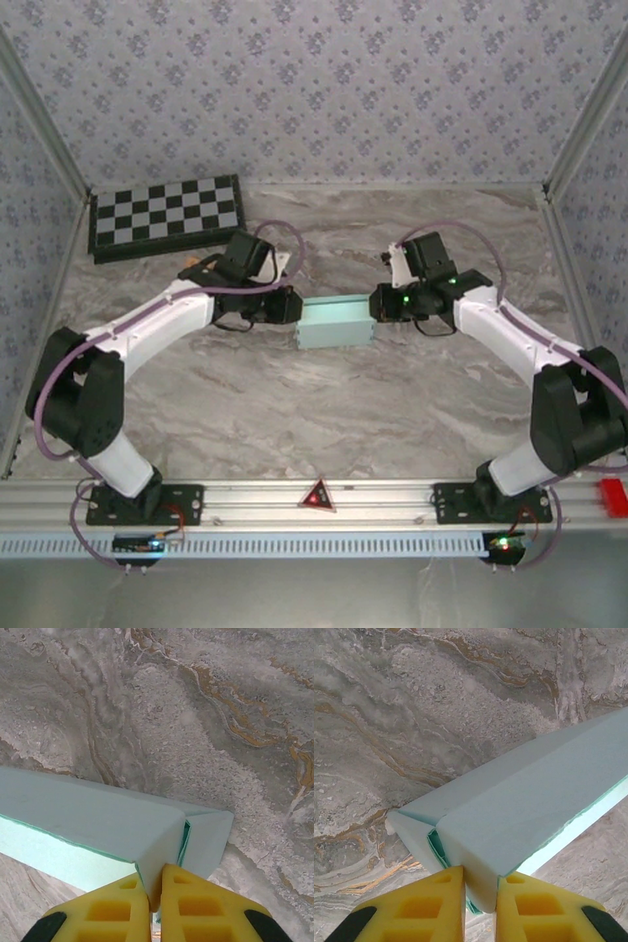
Input: Do you know how far the fingertips are from the box near column 77, row 816? Use centimeters. Roughly is fine. Return JSON.
Output: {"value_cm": 4}
